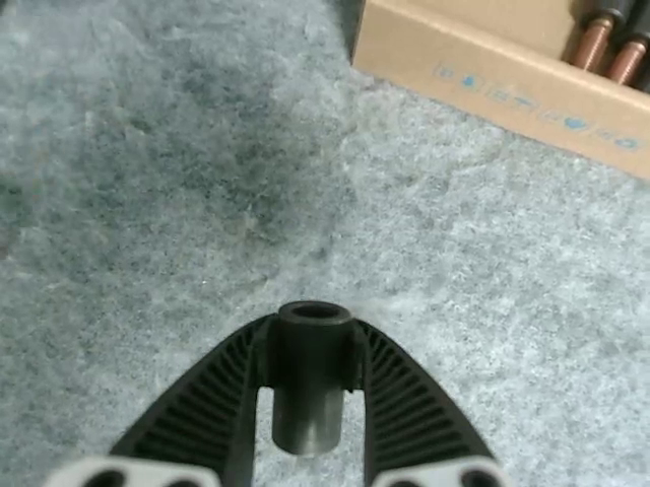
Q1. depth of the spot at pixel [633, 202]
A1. about 205mm

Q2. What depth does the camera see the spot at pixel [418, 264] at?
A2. about 193mm

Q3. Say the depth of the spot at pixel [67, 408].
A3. about 180mm

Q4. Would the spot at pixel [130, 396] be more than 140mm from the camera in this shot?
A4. yes

